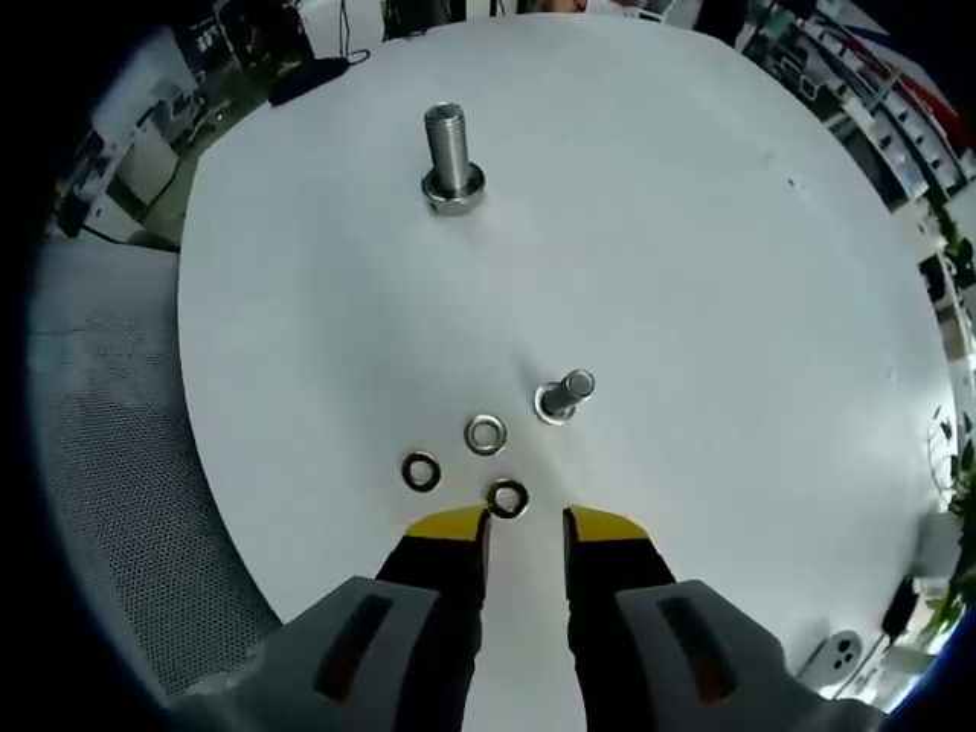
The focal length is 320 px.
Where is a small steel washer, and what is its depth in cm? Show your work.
Position in the image: (482, 420)
Endpoints: (466, 425), (504, 444)
Apparent span = sqrt((504 - 466)^2 + (444 - 425)^2) = 42 px
True span ≈ 2.0 cm
Depth = focal length * true span / apparent span = 320 * 2.0 / 42 = 15.2 cm
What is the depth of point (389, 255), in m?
0.167
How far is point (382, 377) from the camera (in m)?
0.152
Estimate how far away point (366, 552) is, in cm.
13.3
